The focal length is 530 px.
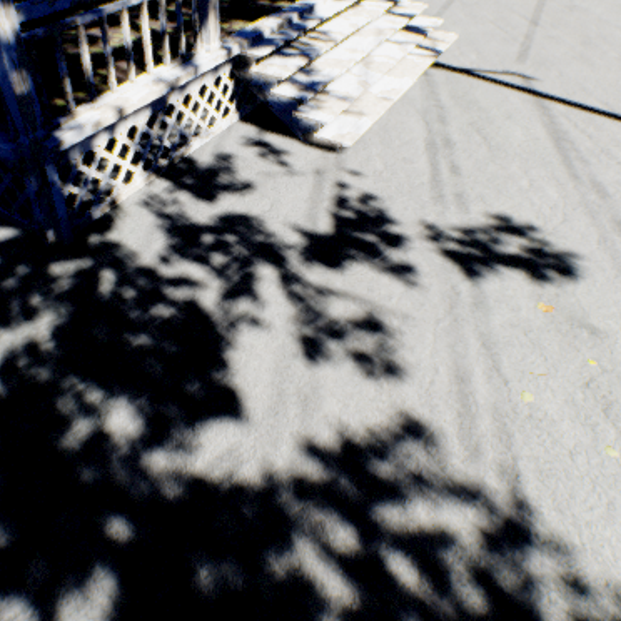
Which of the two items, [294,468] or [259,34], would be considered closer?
[294,468]

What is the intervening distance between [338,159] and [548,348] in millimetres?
3003

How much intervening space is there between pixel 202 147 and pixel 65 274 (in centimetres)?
249

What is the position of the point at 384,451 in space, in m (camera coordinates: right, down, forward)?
(0.43, 0.85, 3.60)

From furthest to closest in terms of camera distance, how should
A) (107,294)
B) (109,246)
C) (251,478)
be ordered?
1. (109,246)
2. (107,294)
3. (251,478)

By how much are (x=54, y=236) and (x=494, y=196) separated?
4424 millimetres

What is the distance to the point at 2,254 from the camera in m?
4.51

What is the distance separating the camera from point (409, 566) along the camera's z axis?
3159mm

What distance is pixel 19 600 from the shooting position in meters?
2.79

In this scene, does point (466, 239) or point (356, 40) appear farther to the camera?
point (356, 40)

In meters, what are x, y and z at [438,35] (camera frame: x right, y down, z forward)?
(2.13, -4.63, 8.79)

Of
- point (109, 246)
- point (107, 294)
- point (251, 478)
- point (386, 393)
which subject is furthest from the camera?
point (109, 246)

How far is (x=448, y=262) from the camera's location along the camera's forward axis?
4933 millimetres

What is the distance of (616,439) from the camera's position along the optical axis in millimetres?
3848

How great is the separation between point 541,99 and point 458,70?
1.33 m

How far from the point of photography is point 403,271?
4.81 meters

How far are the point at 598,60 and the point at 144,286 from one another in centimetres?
828

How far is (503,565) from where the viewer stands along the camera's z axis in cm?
323

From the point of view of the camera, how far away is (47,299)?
165 inches

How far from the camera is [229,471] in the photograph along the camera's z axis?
3.39 metres

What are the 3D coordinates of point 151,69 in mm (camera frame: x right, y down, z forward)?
(-1556, -2360, 4797)

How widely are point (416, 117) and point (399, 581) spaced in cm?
557
